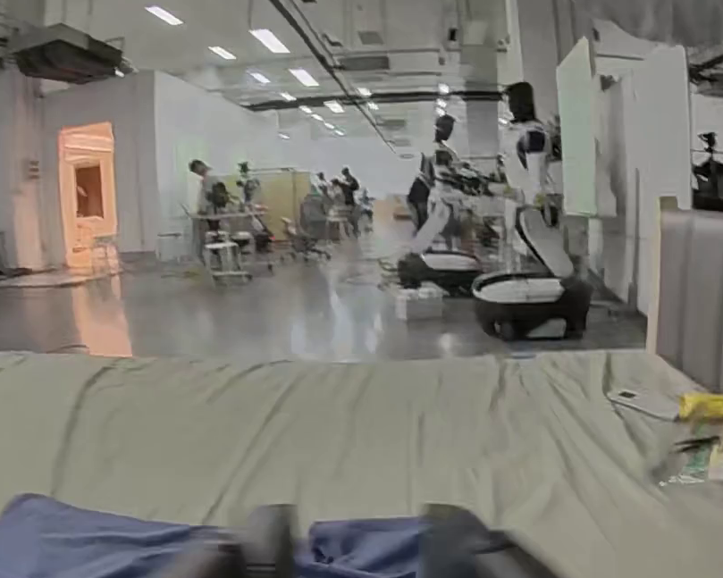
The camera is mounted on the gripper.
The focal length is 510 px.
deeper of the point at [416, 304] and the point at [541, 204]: the point at [416, 304]
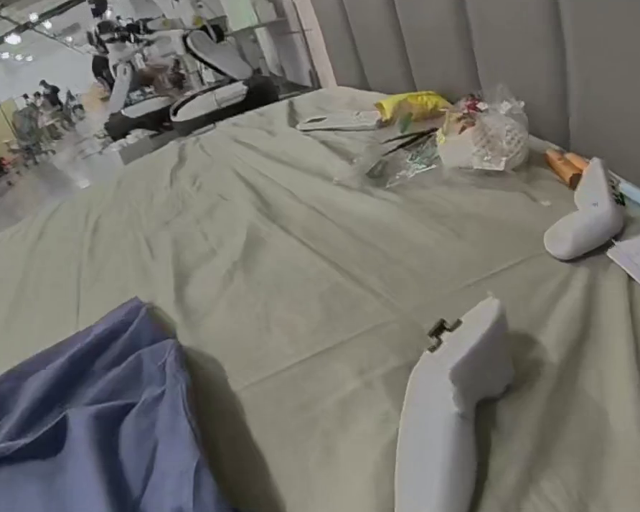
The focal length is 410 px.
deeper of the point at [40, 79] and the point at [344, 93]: the point at [40, 79]
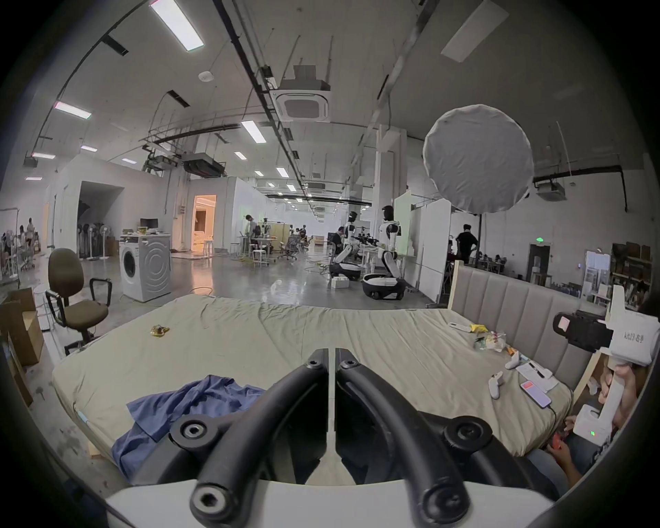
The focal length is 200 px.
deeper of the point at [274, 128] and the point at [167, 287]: the point at [274, 128]
